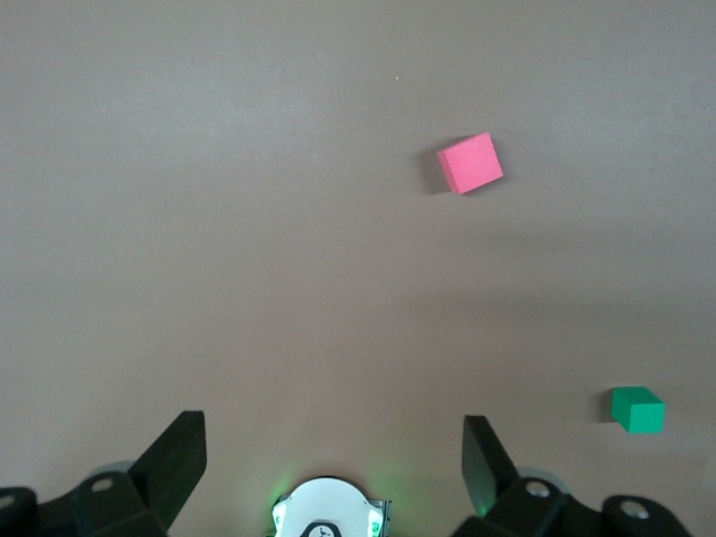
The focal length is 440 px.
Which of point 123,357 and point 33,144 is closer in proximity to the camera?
point 33,144

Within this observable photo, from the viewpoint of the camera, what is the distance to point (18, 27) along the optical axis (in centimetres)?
59.5

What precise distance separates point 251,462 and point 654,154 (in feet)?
2.566

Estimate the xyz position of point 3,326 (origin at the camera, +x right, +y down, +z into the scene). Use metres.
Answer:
(-0.566, 0.092, 0.699)

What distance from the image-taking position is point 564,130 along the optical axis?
59.8cm

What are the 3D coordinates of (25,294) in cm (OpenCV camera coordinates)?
(-52.1, 4.1, 68.5)

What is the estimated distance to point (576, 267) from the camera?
0.642m

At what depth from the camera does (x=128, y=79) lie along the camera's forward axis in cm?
60.5

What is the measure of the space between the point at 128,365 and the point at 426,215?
53.2cm

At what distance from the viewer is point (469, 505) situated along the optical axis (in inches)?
29.36

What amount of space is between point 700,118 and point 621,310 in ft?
0.929

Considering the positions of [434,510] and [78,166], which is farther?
[434,510]

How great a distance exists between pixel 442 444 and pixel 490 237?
35.1 centimetres

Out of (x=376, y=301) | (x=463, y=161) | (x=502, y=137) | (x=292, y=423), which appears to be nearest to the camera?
(x=463, y=161)

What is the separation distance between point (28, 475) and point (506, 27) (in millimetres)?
1046

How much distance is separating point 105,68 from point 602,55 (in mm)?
669

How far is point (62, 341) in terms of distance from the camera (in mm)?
702

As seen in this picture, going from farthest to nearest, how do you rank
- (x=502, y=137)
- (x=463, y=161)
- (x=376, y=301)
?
1. (x=376, y=301)
2. (x=502, y=137)
3. (x=463, y=161)

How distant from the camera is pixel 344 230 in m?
0.643

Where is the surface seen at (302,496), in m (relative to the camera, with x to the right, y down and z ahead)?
(-0.092, 0.381, 0.723)

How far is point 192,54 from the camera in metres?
0.594

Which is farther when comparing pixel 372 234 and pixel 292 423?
pixel 292 423

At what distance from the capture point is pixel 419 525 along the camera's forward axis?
0.759 meters
